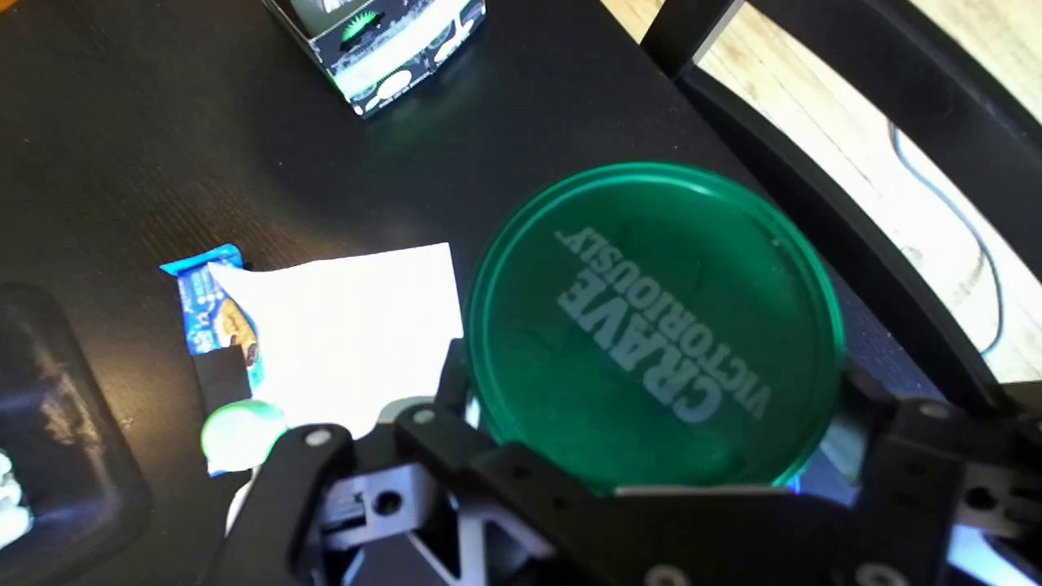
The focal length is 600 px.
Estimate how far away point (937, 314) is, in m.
0.438
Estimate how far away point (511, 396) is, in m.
0.139
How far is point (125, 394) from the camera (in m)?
0.385
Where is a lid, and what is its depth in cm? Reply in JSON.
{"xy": [651, 317], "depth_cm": 14.3}
